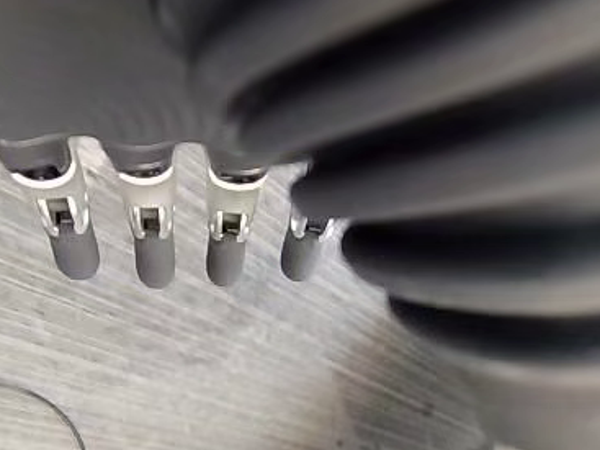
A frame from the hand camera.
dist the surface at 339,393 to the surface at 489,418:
1034 millimeters
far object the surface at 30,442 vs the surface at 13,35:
the surface at 30,442
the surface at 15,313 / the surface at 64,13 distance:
650 millimeters
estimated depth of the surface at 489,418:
85 millimeters
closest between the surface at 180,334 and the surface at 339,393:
the surface at 180,334
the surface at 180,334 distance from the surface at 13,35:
735 millimeters
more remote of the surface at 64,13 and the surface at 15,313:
the surface at 15,313
